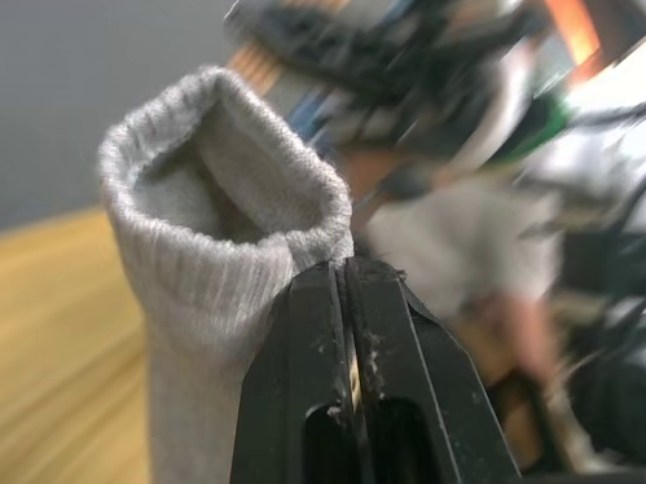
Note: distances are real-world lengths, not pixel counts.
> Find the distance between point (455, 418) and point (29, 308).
about 30.1cm
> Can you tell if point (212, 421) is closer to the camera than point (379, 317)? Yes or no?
no
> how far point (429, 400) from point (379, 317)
about 1.5cm
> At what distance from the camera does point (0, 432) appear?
about 24.0cm
